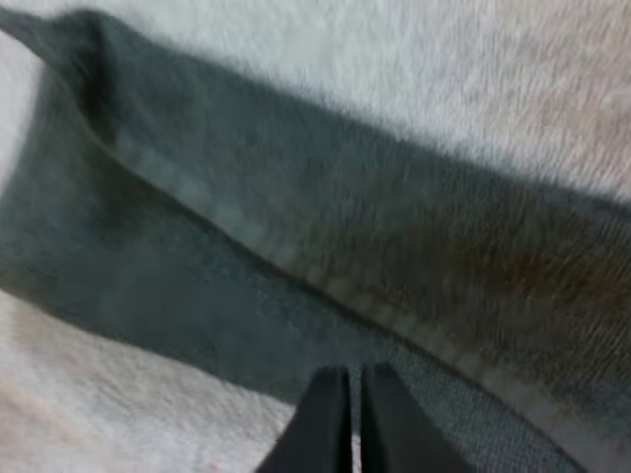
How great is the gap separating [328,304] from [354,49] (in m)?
0.103

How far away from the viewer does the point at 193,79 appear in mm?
261

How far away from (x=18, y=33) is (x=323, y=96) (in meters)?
0.155

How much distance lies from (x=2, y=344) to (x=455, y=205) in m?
0.225

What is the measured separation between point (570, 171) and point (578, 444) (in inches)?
3.88

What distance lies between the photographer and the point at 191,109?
26.1 centimetres

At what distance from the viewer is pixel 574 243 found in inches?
8.56

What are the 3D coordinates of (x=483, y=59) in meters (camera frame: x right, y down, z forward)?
(0.060, -0.070, 0.226)

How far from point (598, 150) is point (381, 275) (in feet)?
0.297

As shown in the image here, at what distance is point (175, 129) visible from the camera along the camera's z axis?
0.865ft

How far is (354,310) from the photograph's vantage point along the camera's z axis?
0.241 m

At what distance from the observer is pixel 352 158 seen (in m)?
0.241

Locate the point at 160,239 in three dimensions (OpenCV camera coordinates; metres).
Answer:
(-0.072, -0.003, 0.265)

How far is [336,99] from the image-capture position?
0.243m

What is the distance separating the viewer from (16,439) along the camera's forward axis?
29.0 cm

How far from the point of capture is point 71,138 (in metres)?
0.279

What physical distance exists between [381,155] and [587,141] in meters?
0.074

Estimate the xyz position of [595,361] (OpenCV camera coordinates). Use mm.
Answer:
(97, 41, 216)
